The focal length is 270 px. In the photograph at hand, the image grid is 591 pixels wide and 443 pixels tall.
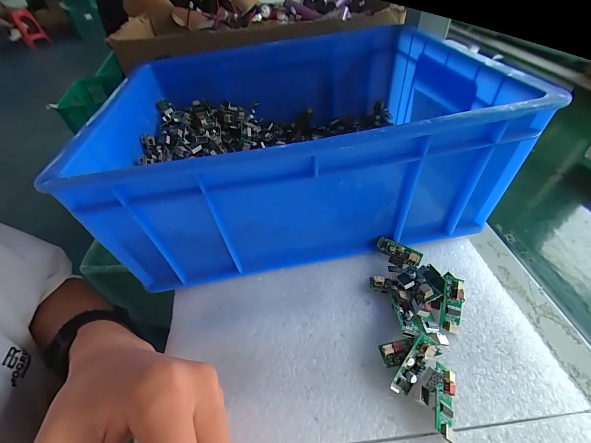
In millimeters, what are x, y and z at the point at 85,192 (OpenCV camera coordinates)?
(-129, -18, 166)

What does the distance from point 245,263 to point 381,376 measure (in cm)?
13.6

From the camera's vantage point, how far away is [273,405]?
0.175 meters

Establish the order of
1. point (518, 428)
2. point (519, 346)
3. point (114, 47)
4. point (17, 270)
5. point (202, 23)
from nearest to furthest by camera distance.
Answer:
point (518, 428), point (519, 346), point (17, 270), point (114, 47), point (202, 23)

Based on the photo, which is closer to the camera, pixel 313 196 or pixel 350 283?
pixel 313 196

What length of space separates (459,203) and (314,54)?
245 mm

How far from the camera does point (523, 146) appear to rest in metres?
0.192

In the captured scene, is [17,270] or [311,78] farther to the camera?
[311,78]

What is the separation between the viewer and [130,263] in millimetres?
220

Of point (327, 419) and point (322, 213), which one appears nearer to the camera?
point (327, 419)

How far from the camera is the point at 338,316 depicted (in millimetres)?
211

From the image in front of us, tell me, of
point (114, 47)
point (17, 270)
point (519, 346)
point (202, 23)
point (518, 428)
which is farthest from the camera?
point (202, 23)

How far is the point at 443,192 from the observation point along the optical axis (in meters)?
0.231

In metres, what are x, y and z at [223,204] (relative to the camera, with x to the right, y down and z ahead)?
(-0.051, -0.012, 0.188)

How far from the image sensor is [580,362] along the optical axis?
0.205 m

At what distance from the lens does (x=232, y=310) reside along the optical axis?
0.225 metres

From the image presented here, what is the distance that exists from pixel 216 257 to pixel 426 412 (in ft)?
0.600

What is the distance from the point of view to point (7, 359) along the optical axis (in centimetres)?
19.8

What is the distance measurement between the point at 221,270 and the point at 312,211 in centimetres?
9.8

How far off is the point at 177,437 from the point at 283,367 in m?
0.094

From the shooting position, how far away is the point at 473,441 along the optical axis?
6.03 inches

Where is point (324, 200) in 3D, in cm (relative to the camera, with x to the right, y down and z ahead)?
(2.2, -1.6, 20.5)

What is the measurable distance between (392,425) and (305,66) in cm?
36.9
